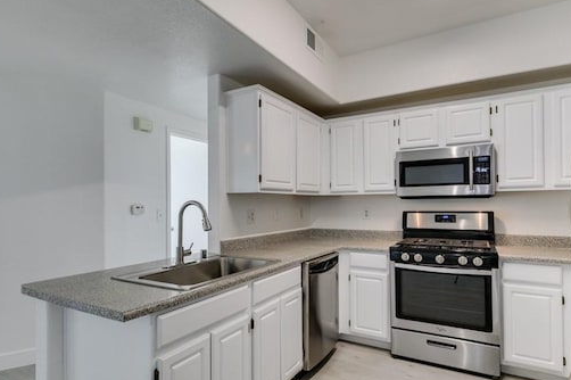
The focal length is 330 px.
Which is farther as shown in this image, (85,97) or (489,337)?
(85,97)

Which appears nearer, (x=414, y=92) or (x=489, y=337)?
(x=489, y=337)

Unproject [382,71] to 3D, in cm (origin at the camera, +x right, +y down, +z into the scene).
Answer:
(95, -116, 318)

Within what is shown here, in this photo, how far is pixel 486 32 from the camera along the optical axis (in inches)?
108

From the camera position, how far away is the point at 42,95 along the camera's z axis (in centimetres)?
303

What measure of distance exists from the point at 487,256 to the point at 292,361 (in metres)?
1.63

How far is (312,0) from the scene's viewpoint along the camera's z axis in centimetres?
248

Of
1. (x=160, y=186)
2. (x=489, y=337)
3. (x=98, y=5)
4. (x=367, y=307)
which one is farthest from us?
(x=160, y=186)

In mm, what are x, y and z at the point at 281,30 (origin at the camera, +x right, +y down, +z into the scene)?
(-26, -1167, 2408)

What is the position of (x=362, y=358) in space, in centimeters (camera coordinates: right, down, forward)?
(67, 146, 275)

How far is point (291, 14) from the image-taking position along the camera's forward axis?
2532mm

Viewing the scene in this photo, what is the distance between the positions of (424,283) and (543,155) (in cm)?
141

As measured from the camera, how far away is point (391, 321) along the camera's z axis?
2.77 metres

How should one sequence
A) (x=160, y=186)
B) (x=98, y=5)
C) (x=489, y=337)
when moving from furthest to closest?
(x=160, y=186), (x=489, y=337), (x=98, y=5)

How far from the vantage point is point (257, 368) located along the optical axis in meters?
1.92

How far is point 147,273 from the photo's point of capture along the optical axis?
188cm

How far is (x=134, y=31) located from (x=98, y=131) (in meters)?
1.56

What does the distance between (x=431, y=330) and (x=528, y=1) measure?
268 centimetres

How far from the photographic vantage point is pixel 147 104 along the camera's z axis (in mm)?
3667

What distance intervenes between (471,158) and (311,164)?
1425 millimetres

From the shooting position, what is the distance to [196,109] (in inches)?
151

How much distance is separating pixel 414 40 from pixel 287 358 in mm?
2935
